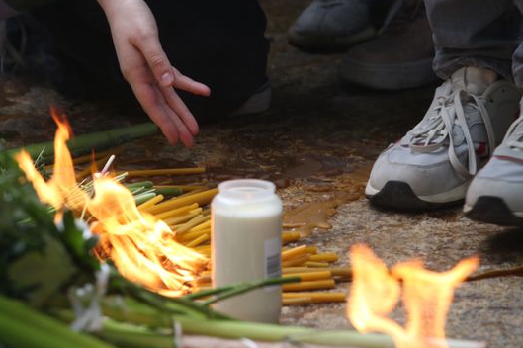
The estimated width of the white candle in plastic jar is 0.2 ft.
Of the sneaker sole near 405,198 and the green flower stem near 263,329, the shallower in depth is the green flower stem.
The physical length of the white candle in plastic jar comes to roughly 0.4 ft.
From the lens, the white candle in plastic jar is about 4.6 ft away.
